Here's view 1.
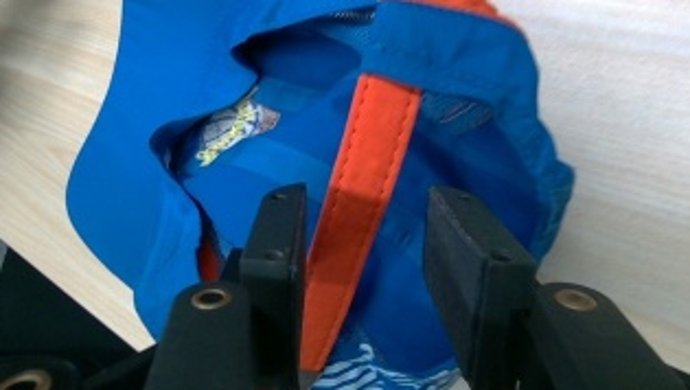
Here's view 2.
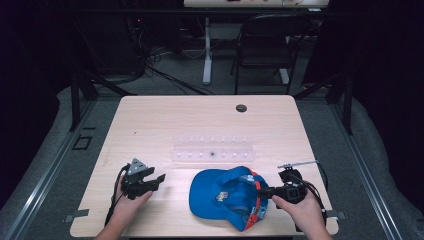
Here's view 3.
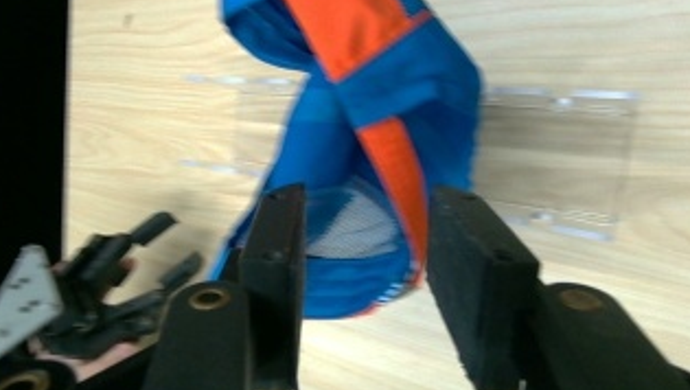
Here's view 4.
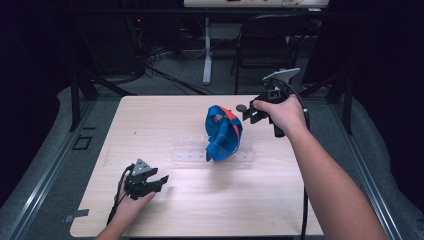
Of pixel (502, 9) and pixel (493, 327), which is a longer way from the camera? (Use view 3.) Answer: Probably pixel (502, 9).
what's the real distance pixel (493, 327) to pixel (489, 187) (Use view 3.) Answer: approx 24.4 cm
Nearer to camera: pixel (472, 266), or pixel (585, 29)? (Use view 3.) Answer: Going with pixel (472, 266).
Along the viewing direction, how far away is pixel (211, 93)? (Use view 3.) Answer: Approximately 42.6 cm.
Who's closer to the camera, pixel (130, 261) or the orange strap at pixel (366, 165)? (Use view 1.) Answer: The orange strap at pixel (366, 165) is closer.
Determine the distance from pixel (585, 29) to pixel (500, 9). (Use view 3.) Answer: That's roughly 5.1 cm.
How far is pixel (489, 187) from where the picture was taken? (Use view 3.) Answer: Its depth is about 30.9 cm.
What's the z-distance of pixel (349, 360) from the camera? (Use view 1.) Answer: Its depth is about 12.9 cm.
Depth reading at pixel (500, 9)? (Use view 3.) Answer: Close to 29.7 cm.
